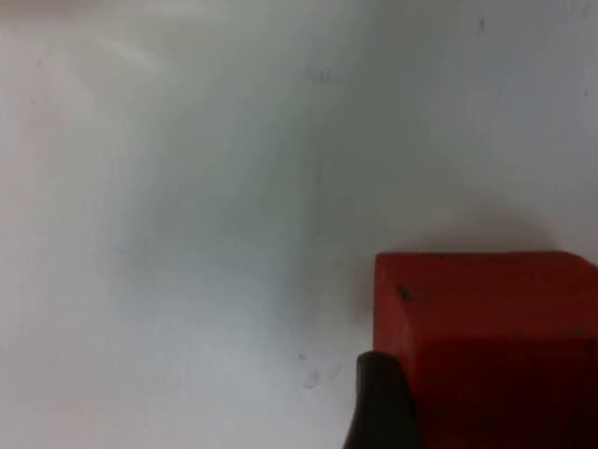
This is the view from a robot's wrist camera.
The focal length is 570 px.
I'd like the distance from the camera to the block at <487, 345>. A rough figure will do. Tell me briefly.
Maybe 9 cm.

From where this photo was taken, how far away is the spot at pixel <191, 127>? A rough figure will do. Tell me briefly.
Maybe 13 cm.

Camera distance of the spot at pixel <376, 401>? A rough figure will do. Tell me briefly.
About 10 cm.

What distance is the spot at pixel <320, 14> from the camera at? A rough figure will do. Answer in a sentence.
The depth is 12 cm.

